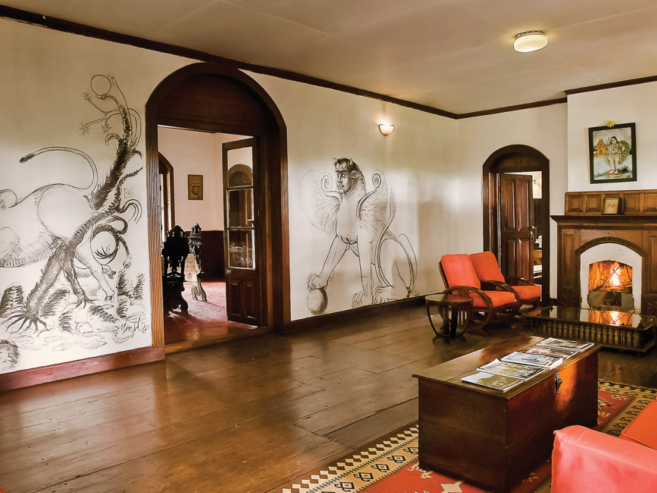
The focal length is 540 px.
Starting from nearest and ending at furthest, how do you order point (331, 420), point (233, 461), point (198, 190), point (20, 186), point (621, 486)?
1. point (621, 486)
2. point (233, 461)
3. point (331, 420)
4. point (20, 186)
5. point (198, 190)

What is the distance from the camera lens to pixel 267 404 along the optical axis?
4.02m

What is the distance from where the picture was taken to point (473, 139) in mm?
9390

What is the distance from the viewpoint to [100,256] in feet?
16.1

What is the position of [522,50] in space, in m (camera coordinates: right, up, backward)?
(1.90, 1.92, -5.57)

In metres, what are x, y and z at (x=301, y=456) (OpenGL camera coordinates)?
(-0.16, -1.23, -3.13)

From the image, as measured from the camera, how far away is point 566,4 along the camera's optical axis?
15.6 ft

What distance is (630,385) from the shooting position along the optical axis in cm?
443

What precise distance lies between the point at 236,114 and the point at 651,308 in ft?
19.0

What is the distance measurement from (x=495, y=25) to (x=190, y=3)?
278 centimetres

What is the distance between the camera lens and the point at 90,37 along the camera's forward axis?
4.86 m

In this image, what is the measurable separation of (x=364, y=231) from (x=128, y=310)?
3617 millimetres

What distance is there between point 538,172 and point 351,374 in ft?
20.7

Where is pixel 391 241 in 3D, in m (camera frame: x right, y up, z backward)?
(0.91, 0.06, -8.12)

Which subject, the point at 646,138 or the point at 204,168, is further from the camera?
the point at 204,168

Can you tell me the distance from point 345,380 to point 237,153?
3.62m

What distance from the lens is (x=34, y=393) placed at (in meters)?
4.27

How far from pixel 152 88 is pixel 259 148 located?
1.63 metres

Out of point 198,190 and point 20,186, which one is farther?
point 198,190

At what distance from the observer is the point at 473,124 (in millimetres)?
9377

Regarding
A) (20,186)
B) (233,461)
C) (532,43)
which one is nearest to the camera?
(233,461)

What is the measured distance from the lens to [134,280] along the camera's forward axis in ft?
16.8
